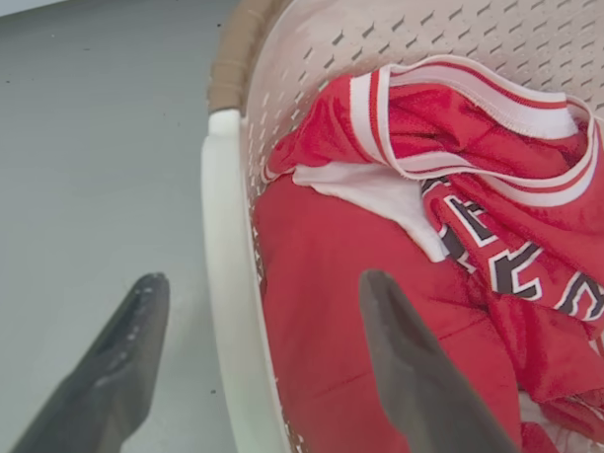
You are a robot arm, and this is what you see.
> How far back from the lens is the jersey at pixel (x=339, y=360) (centimeters)?
23.1
> How far back from the lens is the spot at pixel (x=128, y=103) (centimeters)?
30.0
> How far back from the lens is the spot at pixel (x=365, y=451) (centimeters)?
21.3
